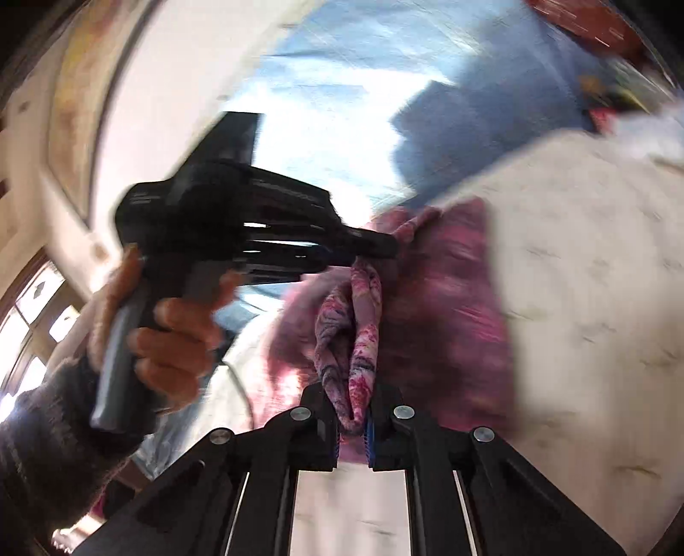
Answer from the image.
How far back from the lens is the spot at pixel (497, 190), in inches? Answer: Maybe 8.7 inches.
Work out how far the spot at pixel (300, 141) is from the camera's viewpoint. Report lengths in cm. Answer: I'd say 34.4 centimetres.
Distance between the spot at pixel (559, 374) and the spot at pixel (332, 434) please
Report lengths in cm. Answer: Roughly 10.2 centimetres.
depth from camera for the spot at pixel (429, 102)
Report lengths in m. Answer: Roughly 0.243 metres from the viewpoint.
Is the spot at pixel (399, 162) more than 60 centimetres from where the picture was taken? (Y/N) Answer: N
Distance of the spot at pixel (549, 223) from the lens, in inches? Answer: I'd estimate 5.6 inches.
